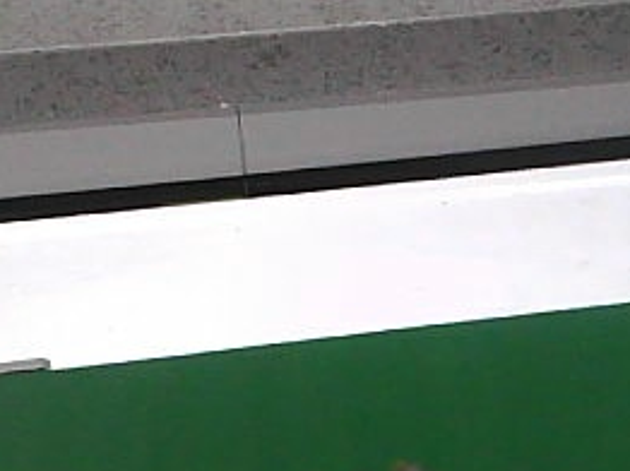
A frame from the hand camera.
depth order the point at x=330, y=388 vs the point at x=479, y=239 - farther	The point at x=479, y=239
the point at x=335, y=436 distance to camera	396 millimetres
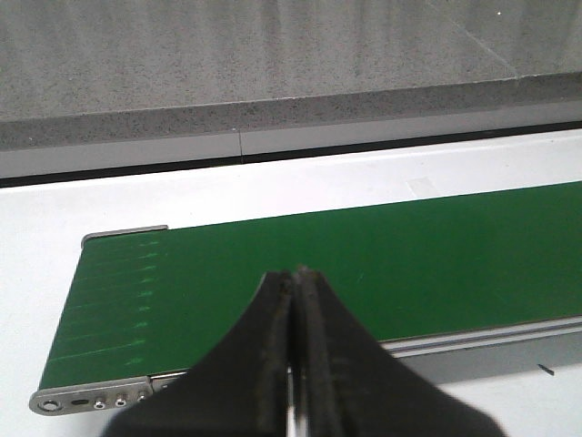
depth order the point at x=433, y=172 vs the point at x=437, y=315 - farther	The point at x=433, y=172
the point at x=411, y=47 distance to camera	693 millimetres
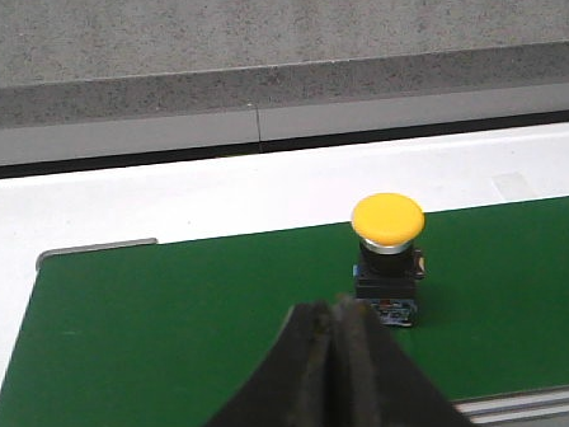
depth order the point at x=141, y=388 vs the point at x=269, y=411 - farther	The point at x=141, y=388
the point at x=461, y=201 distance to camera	550 millimetres
